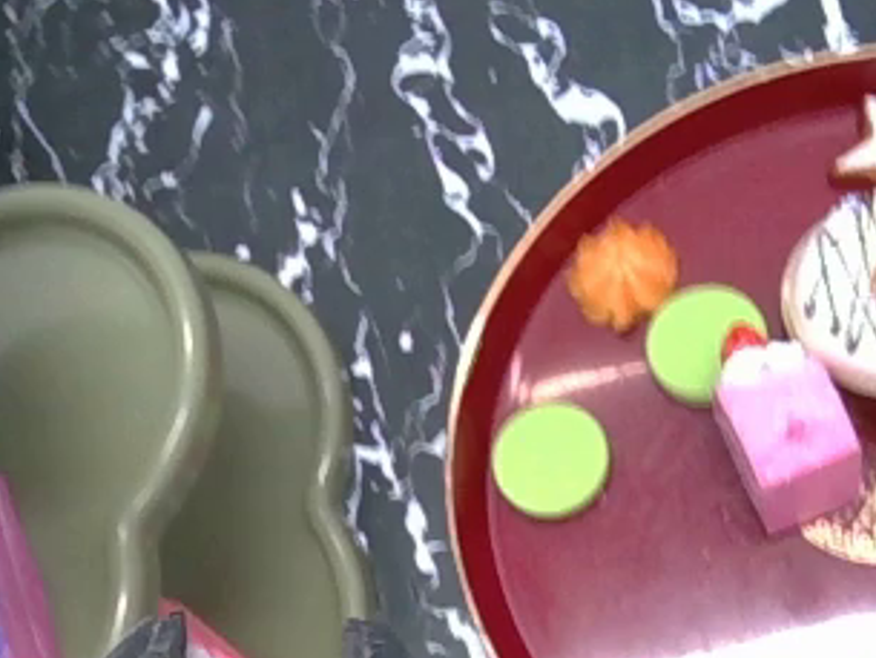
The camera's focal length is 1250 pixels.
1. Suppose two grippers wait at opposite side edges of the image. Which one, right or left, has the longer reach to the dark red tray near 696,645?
left
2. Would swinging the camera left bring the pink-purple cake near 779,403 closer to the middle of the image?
no
